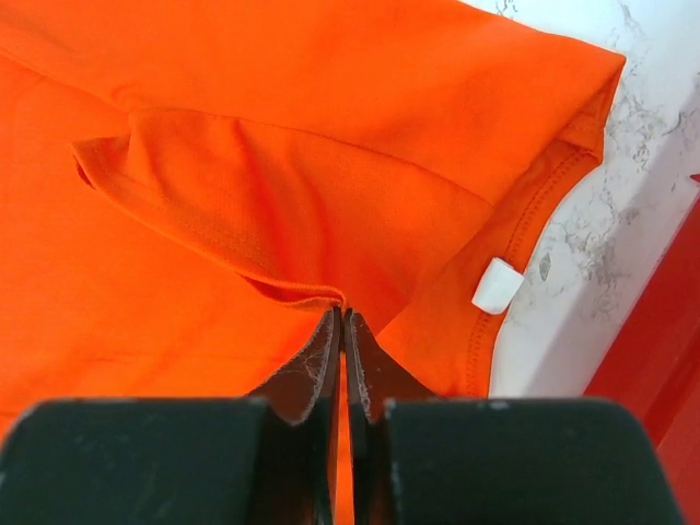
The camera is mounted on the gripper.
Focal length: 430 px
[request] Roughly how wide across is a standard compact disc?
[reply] A standard compact disc is about 12 centimetres across.
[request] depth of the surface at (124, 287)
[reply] 22.7 centimeters.
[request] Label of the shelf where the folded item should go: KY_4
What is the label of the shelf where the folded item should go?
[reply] KY_4
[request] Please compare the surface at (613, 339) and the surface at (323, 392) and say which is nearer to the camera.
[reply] The surface at (323, 392).
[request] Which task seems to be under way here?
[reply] The gripper seems to be folding or moving the fabric.
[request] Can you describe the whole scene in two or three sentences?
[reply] A bright orange piece of fabric with stitched edges is spread and partly folded over a white surface with grey marbling. A dark gripper reaches in from the bottom and holds a raised edge of the fabric, and a small white block-like object rests on the fabric to the right. Something red is partly visible at the right edge.
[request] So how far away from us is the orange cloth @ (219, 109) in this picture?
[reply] 21.0 centimeters.
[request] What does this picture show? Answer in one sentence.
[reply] A dark two-fingered gripper is pinching the edge of a bright orange cloth that lies on a white marbled surface.
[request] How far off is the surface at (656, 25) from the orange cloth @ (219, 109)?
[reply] 21.9 centimeters.
